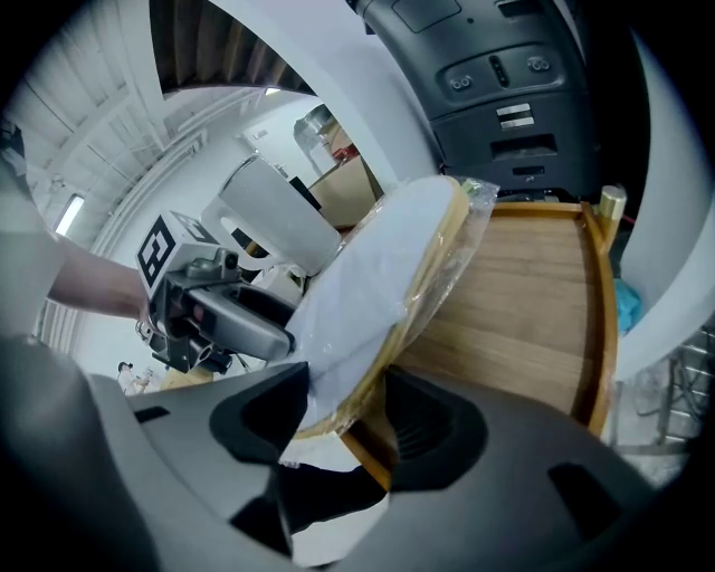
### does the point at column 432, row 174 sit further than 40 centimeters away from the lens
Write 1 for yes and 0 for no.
1

